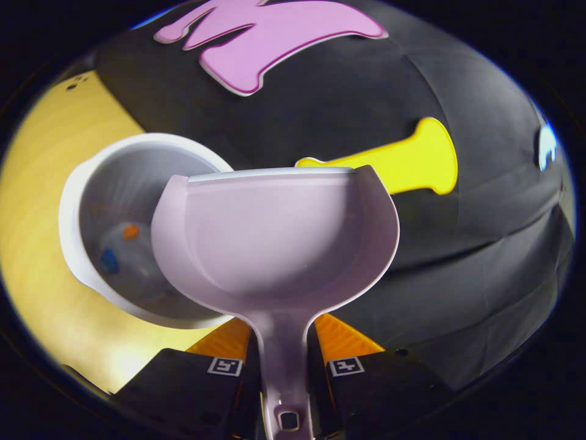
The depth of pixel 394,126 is 246 mm.
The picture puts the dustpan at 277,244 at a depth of 162 mm.
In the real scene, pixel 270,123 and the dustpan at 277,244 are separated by 259 mm, point to point.
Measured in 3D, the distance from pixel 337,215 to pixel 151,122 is 531 mm.
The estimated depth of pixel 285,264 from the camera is 157 mm.
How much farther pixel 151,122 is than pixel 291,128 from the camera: 47 mm.
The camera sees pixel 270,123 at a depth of 304 mm.
